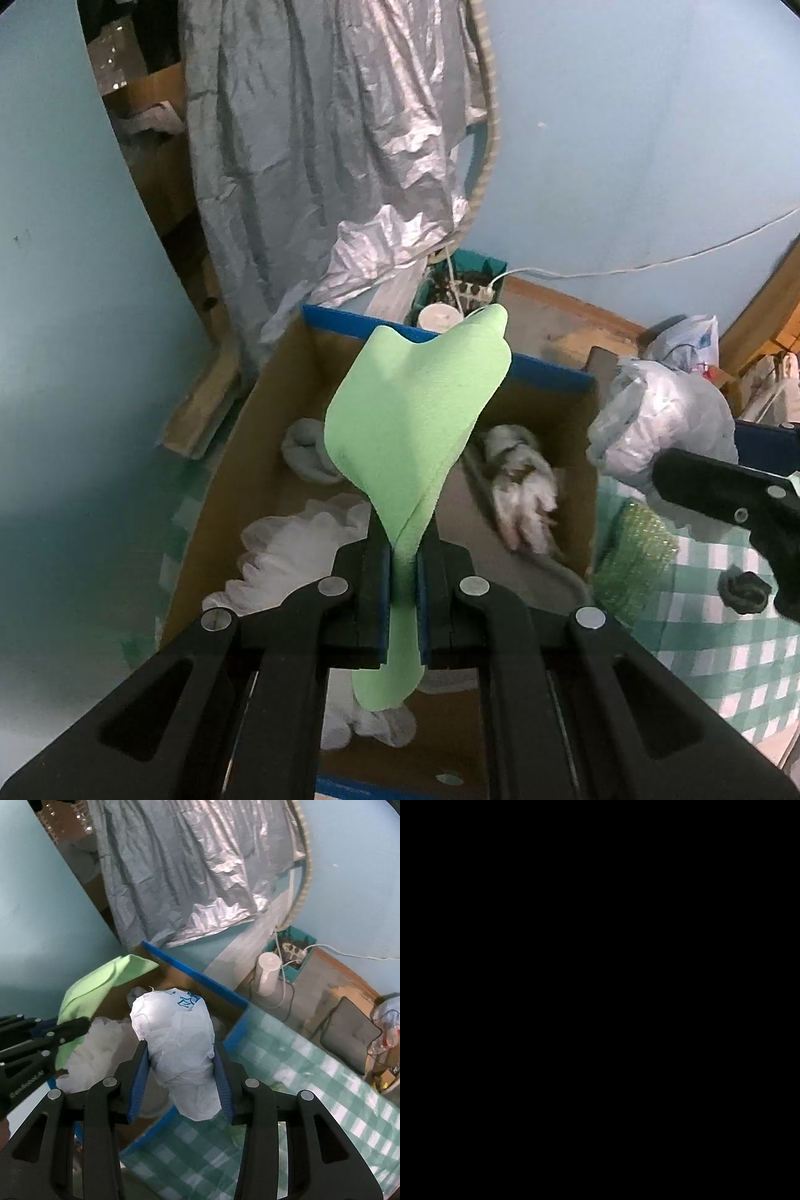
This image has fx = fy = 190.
the light green cloth @ (90,990) depth value (centimeters) ... 15
sensor-to-open cardboard box @ (207,985) distance (centimeters) ... 27
distance from camera to the green checked tablecloth @ (312,1077) (centimeters) ... 26
